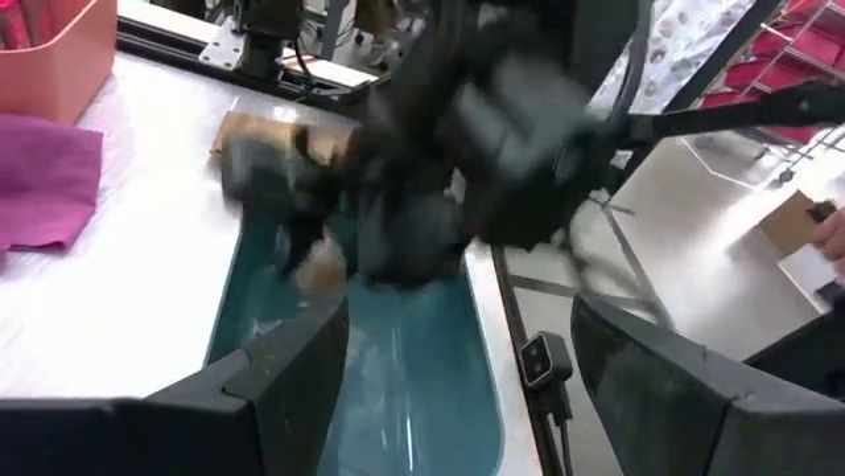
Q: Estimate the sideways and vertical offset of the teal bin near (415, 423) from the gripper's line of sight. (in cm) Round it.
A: You point straight at the teal bin near (415, 423) after moving 2 centimetres left and 22 centimetres down.
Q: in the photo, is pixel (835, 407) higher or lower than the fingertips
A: In the photo, pixel (835, 407) appears lower than the fingertips.
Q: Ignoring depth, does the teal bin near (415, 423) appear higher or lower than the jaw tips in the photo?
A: In the photo, the teal bin near (415, 423) appears lower than the jaw tips.
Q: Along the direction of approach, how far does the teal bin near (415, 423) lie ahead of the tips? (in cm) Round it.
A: The along-axis distance from the fingertips to the teal bin near (415, 423) works out to 20 centimetres.
